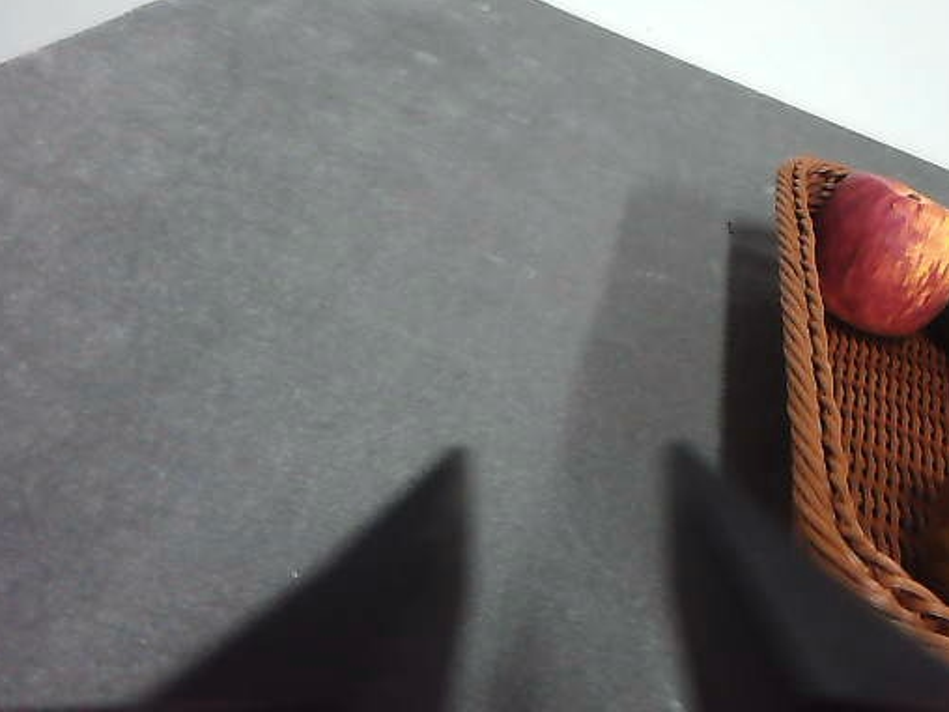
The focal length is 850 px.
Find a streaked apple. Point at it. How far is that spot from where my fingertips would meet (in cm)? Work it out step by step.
Where the fingertips would meet: pixel (577, 468), depth ≈ 12.3 cm
Streaked apple: pixel (890, 249), depth ≈ 37.7 cm
Forward = object depth - fingertip depth = 37.7 - 12.3 = 25.4 cm
Right of the fingertips ≈ 14.1 cm
Down from the fingertips ≈ -3.6 cm
Total distance = √(forward² + right² + down²) = √(25.4² + 14.1² + (-3.6)²) = 29.3 cm
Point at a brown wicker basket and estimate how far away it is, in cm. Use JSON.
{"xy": [878, 427], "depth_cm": 35.7}
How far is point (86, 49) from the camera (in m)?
0.402
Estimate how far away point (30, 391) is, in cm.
24.2
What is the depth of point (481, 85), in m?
0.530
